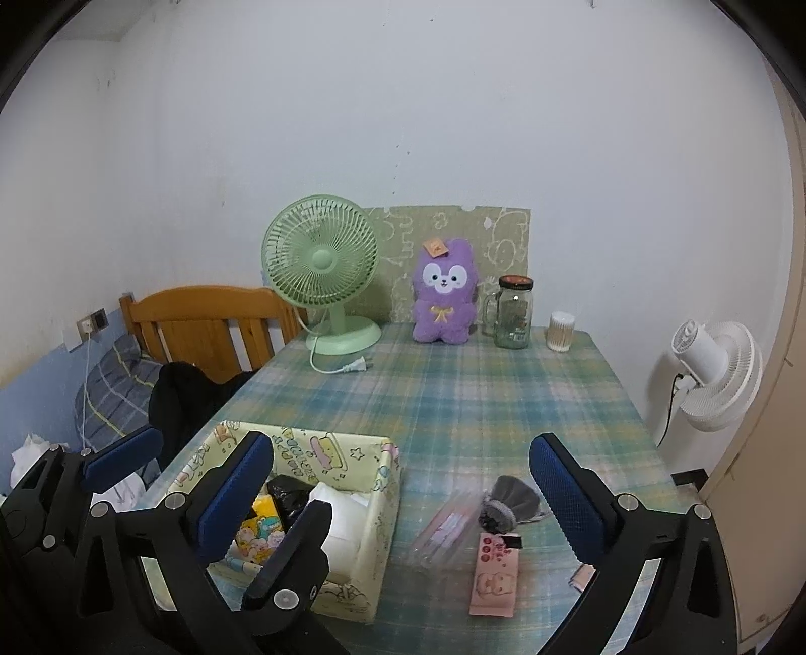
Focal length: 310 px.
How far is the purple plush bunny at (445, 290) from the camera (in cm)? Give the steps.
Actual size ≈ 12.5 cm
Edge pixels: (415, 290), (474, 291)
Apparent size = √((474 − 415)² + (291 − 290)²) = 59 px
Distance from the camera = focal length × actual size / apparent size = 310 × 12.5 / 59 = 65.7 cm
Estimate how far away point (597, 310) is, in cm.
65.2
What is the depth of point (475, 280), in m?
0.633
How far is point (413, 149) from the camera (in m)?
0.578
